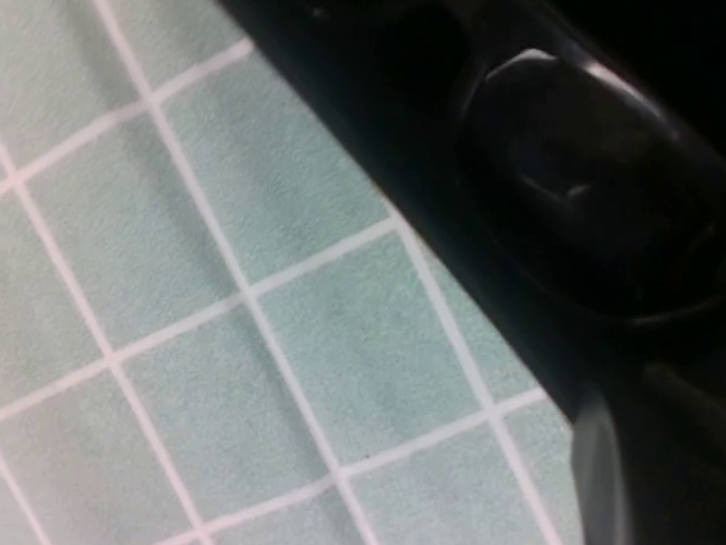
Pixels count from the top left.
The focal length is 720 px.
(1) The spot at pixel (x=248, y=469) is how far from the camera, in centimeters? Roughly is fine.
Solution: 19
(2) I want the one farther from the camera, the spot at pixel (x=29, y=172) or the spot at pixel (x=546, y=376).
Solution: spot at pixel (x=29, y=172)
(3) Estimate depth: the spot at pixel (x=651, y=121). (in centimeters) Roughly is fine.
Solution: 15
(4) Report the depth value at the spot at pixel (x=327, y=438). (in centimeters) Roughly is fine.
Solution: 18
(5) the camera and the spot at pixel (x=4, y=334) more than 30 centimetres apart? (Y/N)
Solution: N
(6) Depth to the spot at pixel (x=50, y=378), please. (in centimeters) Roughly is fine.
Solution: 19
